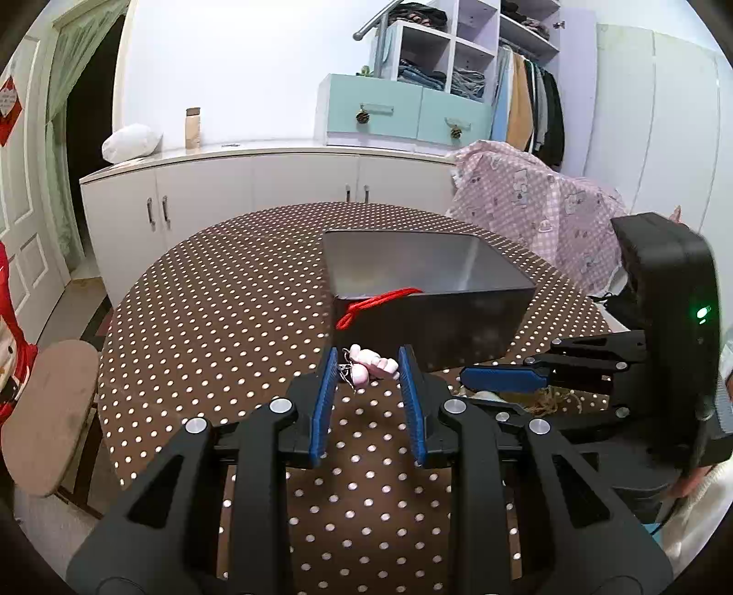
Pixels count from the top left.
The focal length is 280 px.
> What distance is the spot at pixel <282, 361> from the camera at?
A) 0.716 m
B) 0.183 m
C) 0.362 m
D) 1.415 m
B)
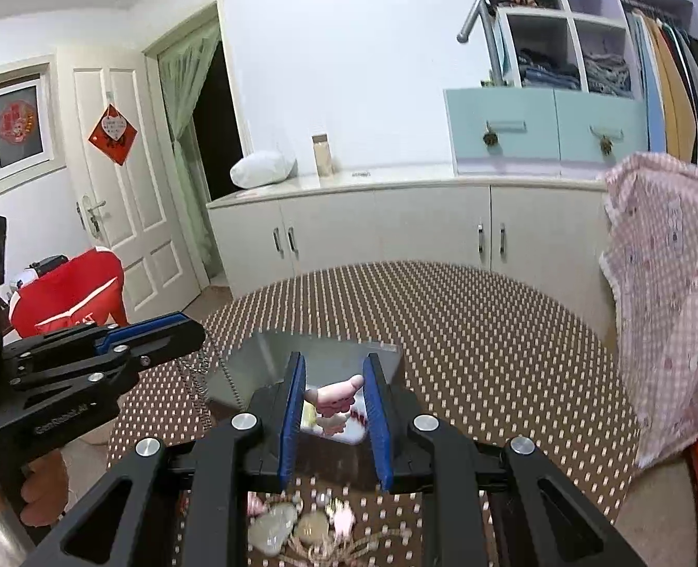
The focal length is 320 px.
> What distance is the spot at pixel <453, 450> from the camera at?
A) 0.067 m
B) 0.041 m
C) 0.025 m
A)
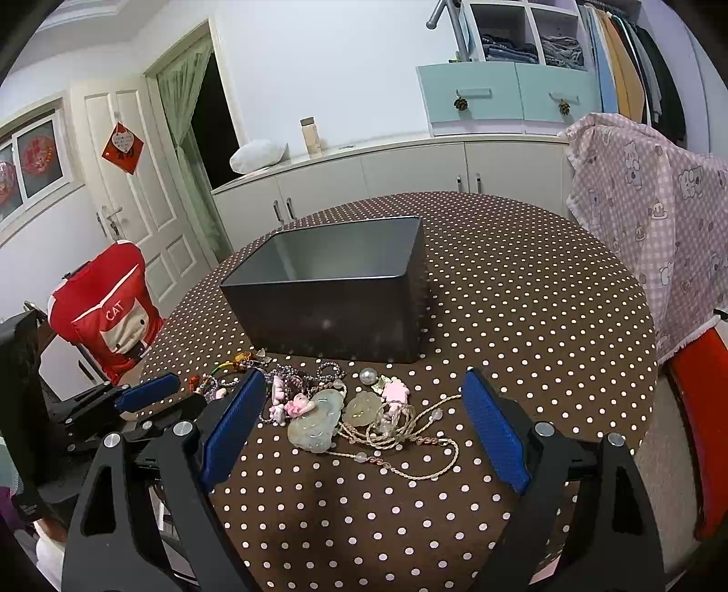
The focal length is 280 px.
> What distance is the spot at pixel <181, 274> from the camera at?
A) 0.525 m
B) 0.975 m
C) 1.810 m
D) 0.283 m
C)
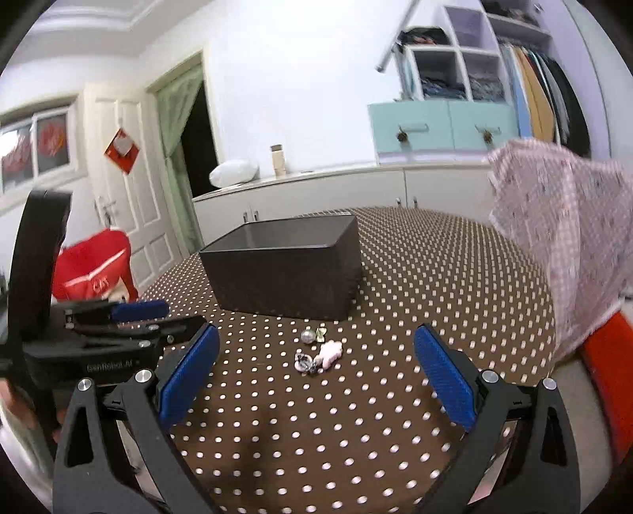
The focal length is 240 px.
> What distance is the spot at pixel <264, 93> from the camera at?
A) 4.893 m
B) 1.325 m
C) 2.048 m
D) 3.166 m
B)
